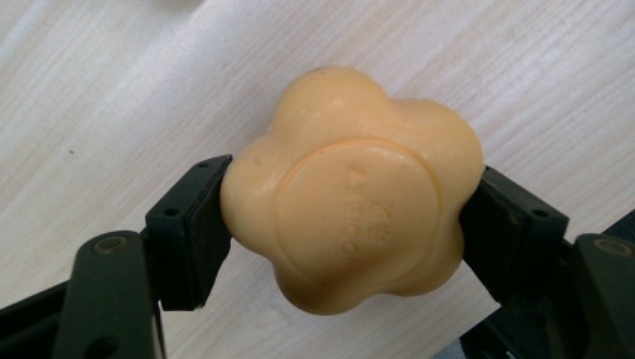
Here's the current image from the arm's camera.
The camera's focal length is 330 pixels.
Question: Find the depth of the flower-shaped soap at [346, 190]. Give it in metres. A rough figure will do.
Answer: It's roughly 0.07 metres from the lens.

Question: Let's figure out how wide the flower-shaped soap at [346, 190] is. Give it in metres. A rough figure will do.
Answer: Probably around 0.06 metres.

